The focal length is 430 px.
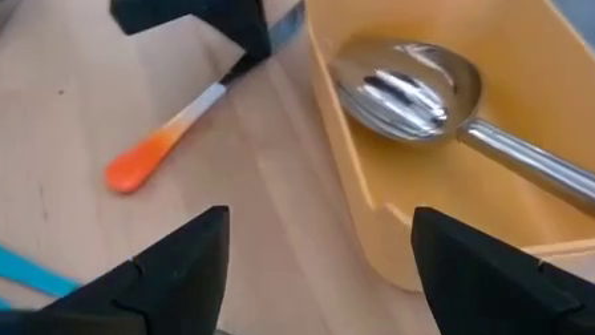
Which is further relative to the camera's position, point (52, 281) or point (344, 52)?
point (344, 52)

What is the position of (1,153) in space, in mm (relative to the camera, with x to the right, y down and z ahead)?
(-176, -8, 250)

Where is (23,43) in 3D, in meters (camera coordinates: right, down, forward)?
(-0.199, -0.090, 0.301)

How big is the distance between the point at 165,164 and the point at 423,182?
0.16m

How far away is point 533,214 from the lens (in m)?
0.26

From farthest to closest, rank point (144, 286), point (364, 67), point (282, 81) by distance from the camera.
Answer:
point (282, 81), point (364, 67), point (144, 286)

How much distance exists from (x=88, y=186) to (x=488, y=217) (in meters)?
0.23

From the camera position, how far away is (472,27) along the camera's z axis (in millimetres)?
303

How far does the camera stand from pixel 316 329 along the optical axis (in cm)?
21.3

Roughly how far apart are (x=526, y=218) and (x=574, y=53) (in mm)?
98

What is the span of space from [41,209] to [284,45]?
0.652 ft

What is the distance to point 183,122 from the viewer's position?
273 millimetres

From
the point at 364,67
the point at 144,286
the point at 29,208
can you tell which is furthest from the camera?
the point at 364,67

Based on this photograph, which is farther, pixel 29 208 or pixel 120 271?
pixel 29 208

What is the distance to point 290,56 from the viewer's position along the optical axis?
0.32 m

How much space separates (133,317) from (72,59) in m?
0.29

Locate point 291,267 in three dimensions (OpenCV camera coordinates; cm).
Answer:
(-0.3, 5.3, 23.0)

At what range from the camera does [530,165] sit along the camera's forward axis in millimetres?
211

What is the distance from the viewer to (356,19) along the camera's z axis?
0.29 meters

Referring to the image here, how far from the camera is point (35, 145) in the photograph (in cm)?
25.5

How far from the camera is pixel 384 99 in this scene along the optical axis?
0.26 m

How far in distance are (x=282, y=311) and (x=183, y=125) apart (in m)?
0.13

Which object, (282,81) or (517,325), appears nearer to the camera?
(517,325)
